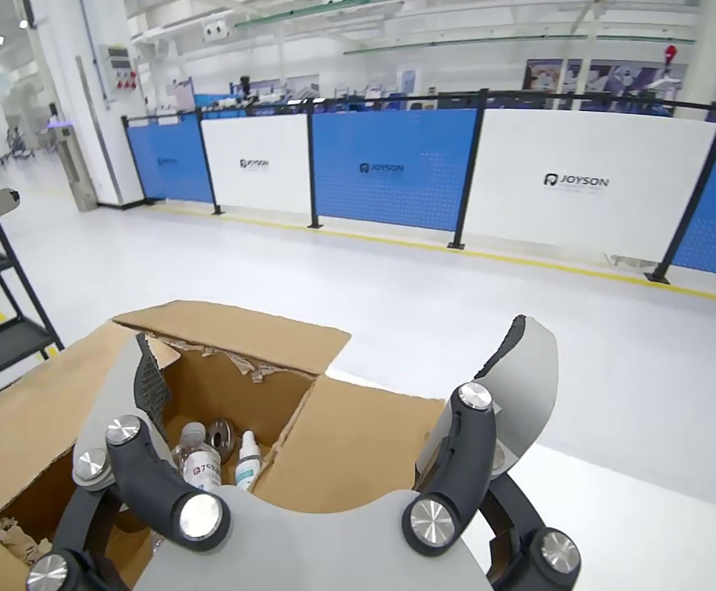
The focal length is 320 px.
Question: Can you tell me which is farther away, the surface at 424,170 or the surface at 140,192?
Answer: the surface at 140,192

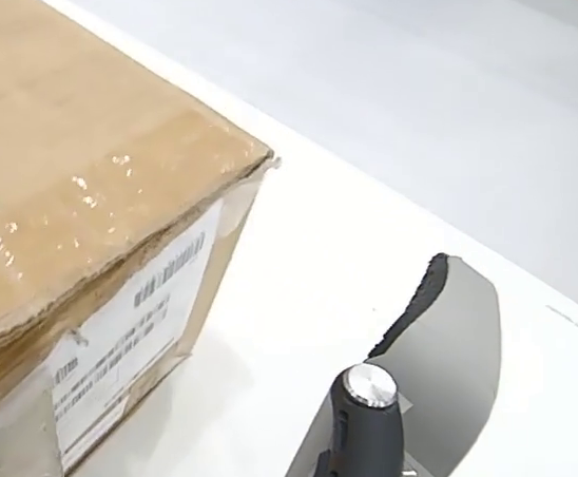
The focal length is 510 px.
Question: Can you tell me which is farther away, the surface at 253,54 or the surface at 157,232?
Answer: the surface at 253,54

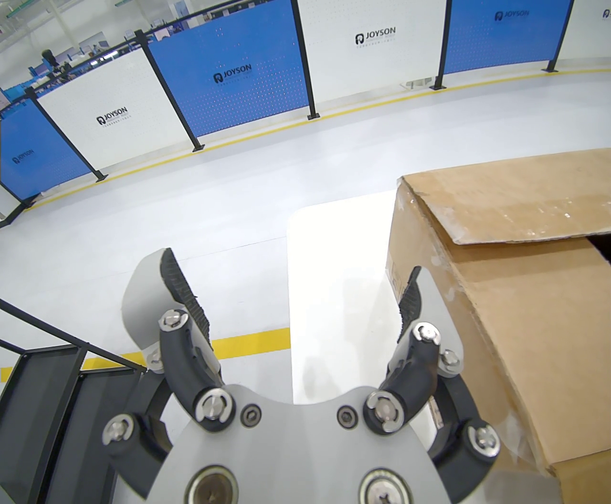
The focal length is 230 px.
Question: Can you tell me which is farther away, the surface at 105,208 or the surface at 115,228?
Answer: the surface at 105,208

